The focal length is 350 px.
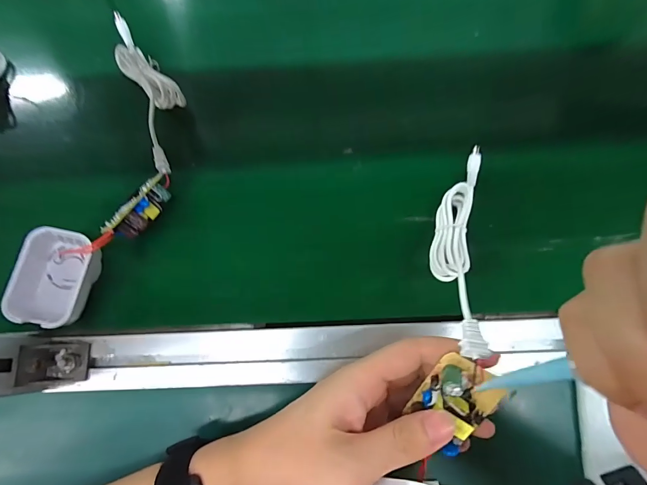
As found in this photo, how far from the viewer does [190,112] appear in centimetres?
55.0

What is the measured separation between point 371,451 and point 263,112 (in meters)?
0.603

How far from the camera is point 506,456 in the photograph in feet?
0.806

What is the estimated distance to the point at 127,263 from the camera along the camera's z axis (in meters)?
0.305

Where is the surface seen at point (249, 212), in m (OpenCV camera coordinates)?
(-0.098, -0.039, 0.457)

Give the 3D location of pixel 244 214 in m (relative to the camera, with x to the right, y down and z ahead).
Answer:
(-0.103, -0.036, 0.451)

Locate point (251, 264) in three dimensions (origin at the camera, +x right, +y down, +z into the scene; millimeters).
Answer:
(-95, 29, 453)

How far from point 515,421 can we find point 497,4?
40.36 inches

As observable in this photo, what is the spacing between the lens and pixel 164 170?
306mm

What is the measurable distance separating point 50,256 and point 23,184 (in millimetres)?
160

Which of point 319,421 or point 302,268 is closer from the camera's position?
point 319,421

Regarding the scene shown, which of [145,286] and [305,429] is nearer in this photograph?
[305,429]

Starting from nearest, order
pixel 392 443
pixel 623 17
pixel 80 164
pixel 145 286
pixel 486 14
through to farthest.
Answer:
pixel 392 443
pixel 145 286
pixel 80 164
pixel 623 17
pixel 486 14

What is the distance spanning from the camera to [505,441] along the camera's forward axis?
24.9cm

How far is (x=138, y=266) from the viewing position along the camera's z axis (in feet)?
1.030

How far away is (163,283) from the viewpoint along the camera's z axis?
342 millimetres

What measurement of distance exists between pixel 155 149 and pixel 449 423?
30.5cm

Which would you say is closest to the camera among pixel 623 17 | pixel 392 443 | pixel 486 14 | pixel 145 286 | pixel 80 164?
pixel 392 443

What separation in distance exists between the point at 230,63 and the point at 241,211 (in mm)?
304

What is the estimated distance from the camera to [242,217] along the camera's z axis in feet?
1.471

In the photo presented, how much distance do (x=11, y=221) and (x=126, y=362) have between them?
0.236 meters

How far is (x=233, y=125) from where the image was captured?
61.1 centimetres

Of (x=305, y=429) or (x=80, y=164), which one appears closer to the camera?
(x=305, y=429)
